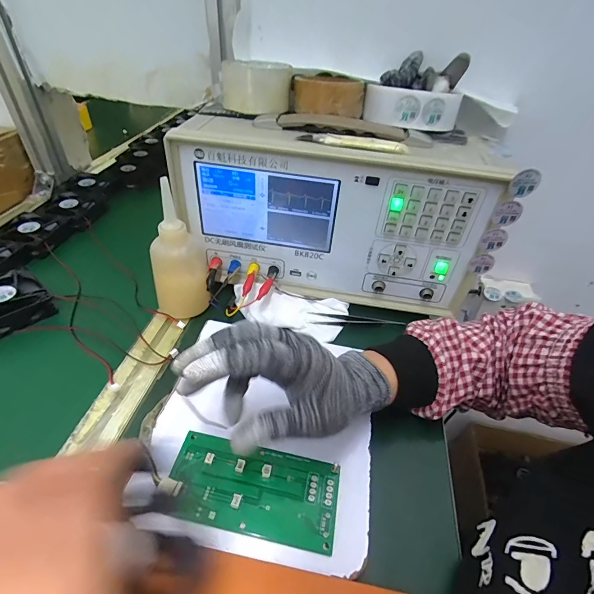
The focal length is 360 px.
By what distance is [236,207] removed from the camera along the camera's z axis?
40.8 cm

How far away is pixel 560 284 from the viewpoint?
1.972ft

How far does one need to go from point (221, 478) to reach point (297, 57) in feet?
2.435

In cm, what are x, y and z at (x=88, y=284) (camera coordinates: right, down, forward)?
(-30.7, -1.8, 52.3)

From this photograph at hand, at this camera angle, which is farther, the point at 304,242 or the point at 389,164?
the point at 304,242

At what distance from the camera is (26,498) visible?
0.147 m

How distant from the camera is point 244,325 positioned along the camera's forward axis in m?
0.245

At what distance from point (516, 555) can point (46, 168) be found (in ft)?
2.611

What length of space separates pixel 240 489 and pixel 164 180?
0.947 feet

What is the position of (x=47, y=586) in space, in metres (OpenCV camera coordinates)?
(-0.092, 0.106, 0.130)

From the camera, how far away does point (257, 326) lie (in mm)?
245

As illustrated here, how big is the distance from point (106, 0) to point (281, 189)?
1.279 ft

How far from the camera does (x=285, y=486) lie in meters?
0.286

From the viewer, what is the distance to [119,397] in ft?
1.167

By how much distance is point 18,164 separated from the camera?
0.602m

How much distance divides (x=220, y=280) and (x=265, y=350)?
0.262 meters

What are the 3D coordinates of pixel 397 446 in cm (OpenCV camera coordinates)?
(10.4, 15.4, 36.7)

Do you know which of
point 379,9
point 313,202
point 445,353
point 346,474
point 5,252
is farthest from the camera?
point 5,252

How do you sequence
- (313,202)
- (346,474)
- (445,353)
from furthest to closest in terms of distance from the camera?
1. (313,202)
2. (445,353)
3. (346,474)

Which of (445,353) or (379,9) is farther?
(379,9)

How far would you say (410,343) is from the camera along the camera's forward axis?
365 millimetres

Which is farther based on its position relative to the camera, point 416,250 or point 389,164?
point 416,250

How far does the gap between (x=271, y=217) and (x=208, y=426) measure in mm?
232
